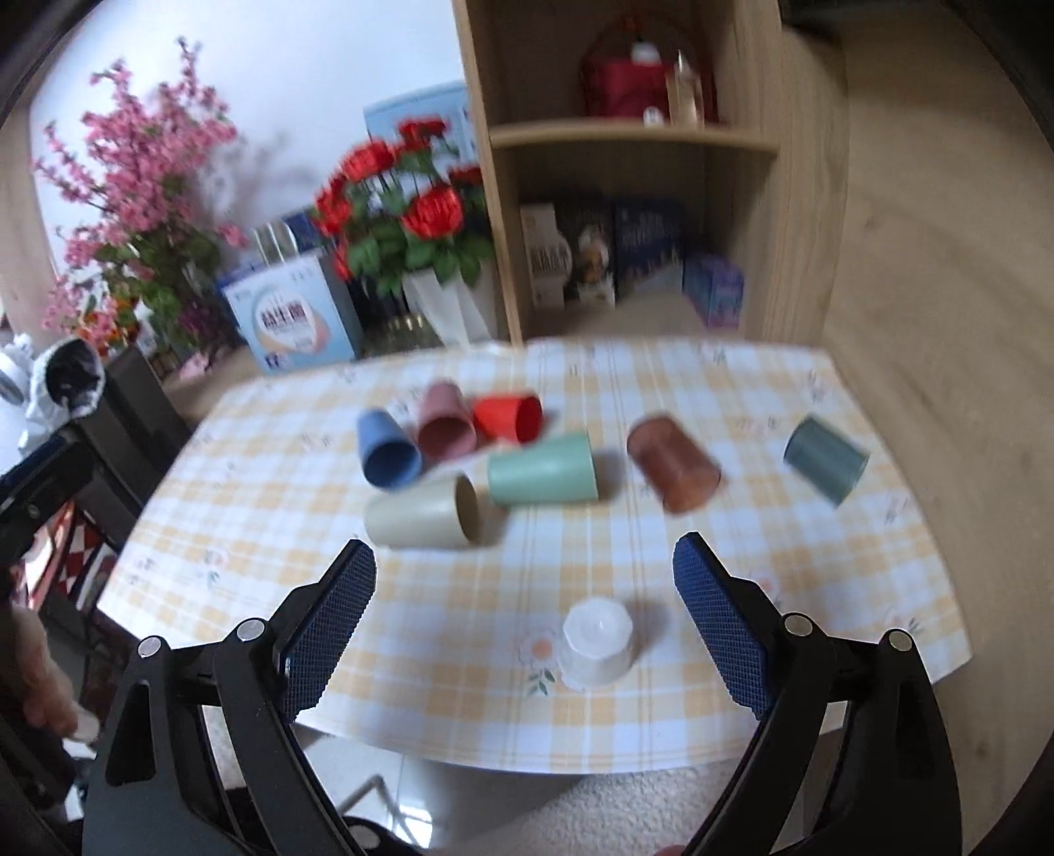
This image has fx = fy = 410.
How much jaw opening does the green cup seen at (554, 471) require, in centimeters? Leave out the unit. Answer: 6.0
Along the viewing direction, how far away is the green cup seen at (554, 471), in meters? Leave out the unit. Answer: 0.389
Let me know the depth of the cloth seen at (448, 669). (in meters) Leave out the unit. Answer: 0.309
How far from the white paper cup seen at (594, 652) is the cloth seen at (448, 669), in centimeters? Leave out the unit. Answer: 14.0
